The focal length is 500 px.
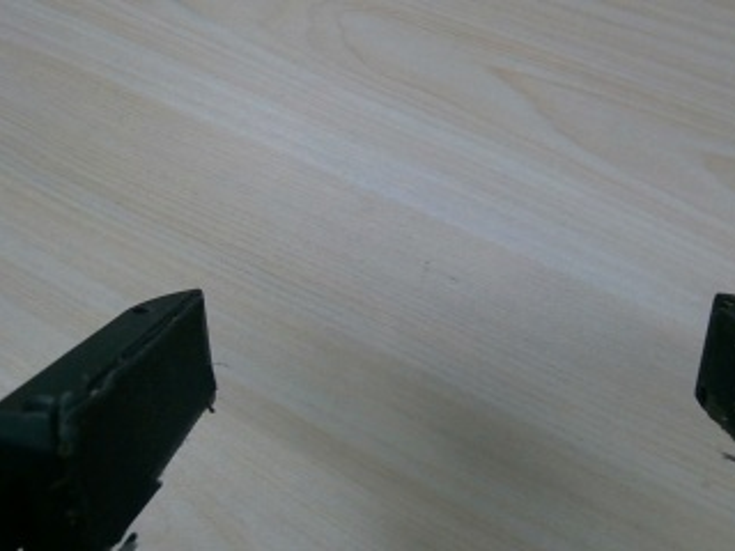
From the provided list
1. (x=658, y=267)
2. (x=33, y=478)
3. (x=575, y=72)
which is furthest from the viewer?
(x=575, y=72)

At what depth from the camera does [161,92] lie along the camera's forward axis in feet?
0.692

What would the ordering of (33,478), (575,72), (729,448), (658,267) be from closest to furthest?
(33,478)
(729,448)
(658,267)
(575,72)

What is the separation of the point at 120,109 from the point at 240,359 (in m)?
0.119

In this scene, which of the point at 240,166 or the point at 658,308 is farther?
the point at 240,166

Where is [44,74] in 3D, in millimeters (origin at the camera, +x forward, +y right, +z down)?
(221, -136, -85)

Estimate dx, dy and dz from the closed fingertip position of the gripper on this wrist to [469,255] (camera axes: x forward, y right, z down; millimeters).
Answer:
(60, 18, -13)

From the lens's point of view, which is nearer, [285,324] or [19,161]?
[285,324]

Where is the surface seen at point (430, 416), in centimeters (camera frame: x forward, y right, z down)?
(15.5, 2.0, 4.4)

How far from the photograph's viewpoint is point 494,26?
0.666 ft

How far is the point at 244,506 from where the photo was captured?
154 millimetres

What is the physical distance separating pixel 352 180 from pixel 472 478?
11.0 centimetres

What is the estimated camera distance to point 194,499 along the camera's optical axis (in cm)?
15.6

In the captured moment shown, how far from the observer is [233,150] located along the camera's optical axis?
0.647 ft

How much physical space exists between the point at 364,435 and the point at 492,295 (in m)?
0.062

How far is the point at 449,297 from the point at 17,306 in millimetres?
152

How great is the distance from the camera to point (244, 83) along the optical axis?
0.208 metres

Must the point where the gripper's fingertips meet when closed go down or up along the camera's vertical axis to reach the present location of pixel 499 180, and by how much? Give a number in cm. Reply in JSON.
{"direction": "up", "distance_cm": 4.1}

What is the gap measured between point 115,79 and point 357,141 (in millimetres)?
108

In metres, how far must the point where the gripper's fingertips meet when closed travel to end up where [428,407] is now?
0.057

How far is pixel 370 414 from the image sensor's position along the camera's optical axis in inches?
6.21

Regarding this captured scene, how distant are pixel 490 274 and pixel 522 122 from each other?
0.063 m

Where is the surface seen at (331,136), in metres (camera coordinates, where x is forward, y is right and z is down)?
(0.194, -0.013, -0.054)

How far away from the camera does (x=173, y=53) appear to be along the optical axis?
0.218 m

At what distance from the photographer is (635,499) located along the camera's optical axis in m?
0.140

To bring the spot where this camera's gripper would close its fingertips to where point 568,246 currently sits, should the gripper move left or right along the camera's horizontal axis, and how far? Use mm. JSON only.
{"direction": "right", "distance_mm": 52}

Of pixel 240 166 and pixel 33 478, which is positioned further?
pixel 240 166
